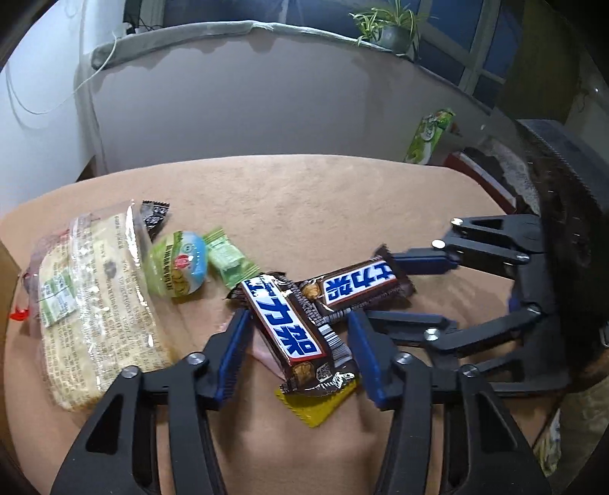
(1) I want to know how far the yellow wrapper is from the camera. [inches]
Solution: approximately 3.8 inches
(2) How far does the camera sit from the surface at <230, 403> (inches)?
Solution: approximately 3.8 inches
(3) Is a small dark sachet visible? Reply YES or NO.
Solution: YES
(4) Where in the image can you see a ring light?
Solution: not in frame
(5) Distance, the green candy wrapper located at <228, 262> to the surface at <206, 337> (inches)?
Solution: approximately 1.9 inches
